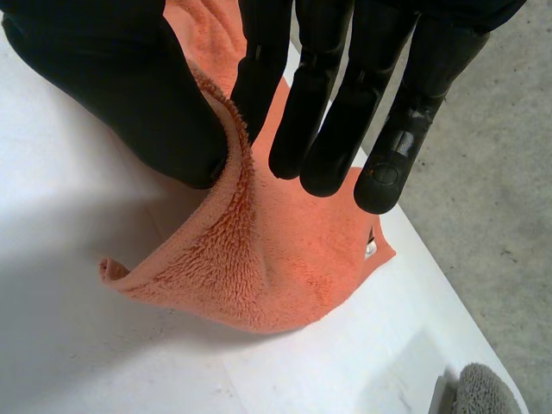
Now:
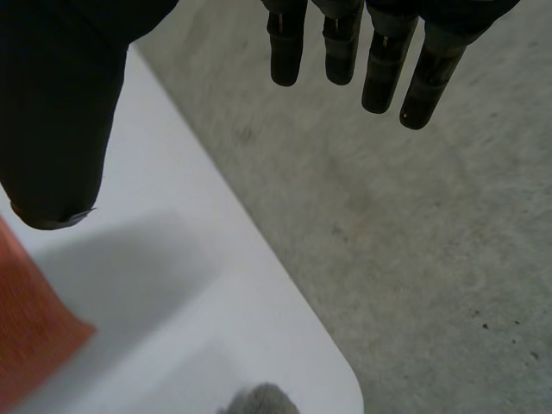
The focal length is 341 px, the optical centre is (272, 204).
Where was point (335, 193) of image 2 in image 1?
[505, 219]
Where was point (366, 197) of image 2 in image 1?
[539, 224]
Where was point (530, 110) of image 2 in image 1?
out of view
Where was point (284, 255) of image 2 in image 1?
[449, 270]
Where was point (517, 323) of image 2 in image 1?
out of view
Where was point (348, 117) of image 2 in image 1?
[524, 151]
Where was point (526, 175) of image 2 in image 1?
out of view
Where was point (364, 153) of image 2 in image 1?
[540, 184]
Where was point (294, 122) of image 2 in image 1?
[468, 155]
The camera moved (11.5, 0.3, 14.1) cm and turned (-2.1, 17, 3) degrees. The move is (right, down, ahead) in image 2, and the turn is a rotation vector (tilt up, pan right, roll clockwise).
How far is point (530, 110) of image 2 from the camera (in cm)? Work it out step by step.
Same point in image 1: out of view, so can't triangulate
Estimated depth: about 43.2 cm
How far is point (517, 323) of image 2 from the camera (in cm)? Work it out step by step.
Same point in image 1: out of view, so can't triangulate
Estimated depth: about 47.7 cm
